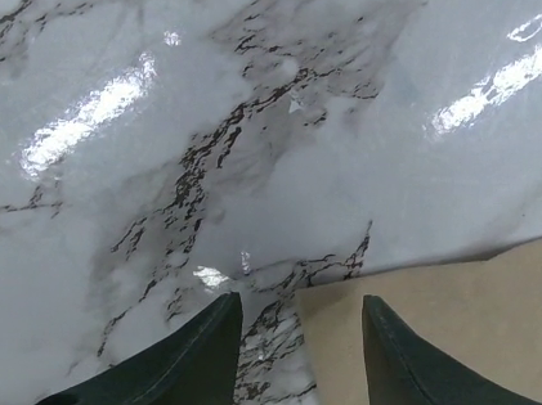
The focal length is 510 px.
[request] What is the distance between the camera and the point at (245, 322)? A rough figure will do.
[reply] around 17 cm
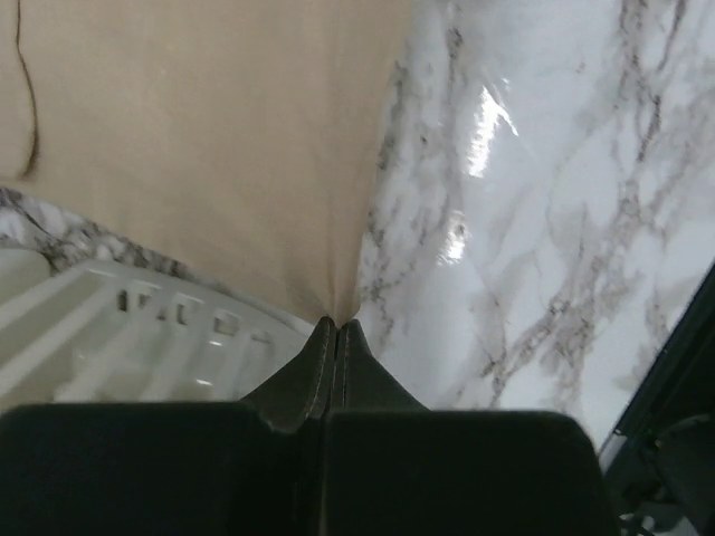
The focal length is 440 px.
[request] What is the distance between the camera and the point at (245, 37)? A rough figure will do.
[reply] around 19 cm
